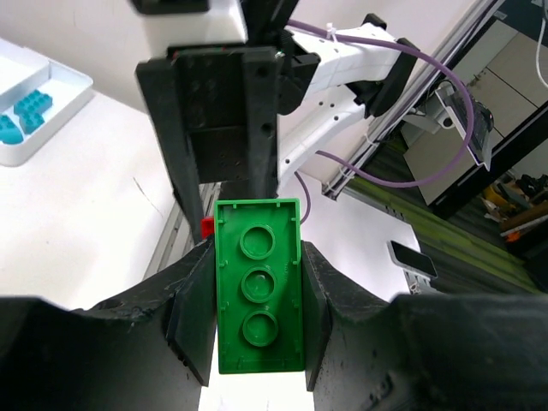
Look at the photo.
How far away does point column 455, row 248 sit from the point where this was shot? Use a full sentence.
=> Measured from the camera, point column 455, row 248 is 3083 millimeters away.
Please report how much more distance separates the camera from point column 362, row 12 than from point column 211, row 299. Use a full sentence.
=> Behind point column 211, row 299, at a greater camera distance, sits point column 362, row 12, by 503 millimeters.
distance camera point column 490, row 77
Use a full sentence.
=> The range from the camera to point column 490, row 77 is 3267 millimeters.
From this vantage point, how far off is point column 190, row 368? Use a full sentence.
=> Point column 190, row 368 lies at roughly 93 millimeters from the camera.
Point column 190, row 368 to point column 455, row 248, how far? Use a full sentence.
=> The 3D distance between point column 190, row 368 and point column 455, row 248 comes to 3452 millimeters.
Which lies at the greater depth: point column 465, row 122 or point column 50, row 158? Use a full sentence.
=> Between point column 465, row 122 and point column 50, row 158, the more distant from the lens is point column 465, row 122.
